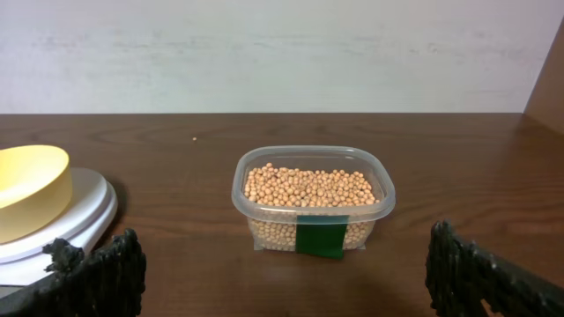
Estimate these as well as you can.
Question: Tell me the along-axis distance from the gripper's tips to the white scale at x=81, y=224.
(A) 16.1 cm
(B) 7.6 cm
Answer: A

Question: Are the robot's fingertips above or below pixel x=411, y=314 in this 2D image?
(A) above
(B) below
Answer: A

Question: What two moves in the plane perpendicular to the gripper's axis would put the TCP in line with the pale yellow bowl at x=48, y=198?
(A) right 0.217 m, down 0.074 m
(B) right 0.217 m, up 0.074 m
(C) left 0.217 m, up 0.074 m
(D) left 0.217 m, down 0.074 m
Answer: D

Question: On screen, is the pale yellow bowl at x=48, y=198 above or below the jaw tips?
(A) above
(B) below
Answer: A

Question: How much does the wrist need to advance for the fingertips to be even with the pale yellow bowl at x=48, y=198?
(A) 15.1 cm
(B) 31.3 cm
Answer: A

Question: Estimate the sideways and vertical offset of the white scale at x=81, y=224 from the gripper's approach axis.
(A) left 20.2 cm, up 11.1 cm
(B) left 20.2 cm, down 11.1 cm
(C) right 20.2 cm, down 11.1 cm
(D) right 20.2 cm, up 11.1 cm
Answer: B

